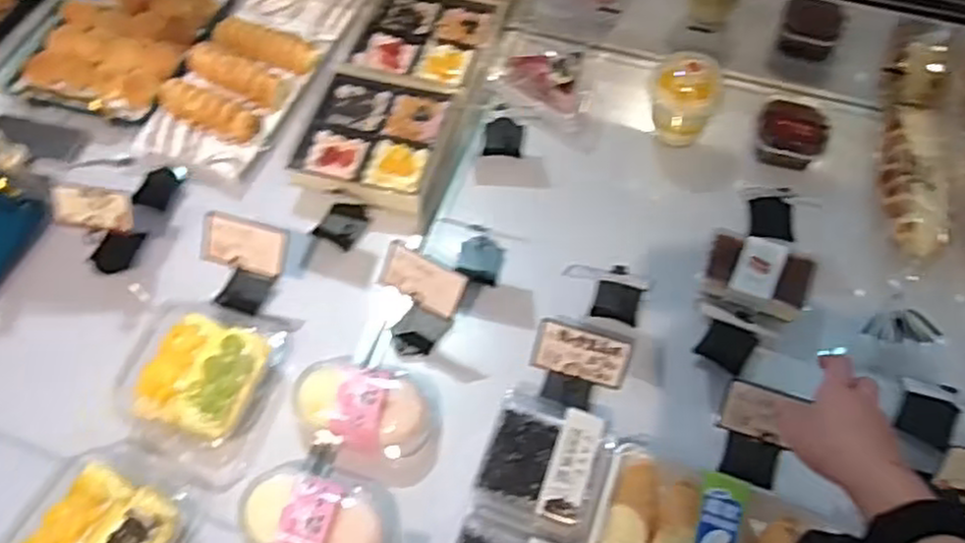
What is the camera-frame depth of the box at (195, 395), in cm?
77.6
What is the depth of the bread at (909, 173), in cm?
85.5
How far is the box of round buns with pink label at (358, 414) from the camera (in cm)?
74.1
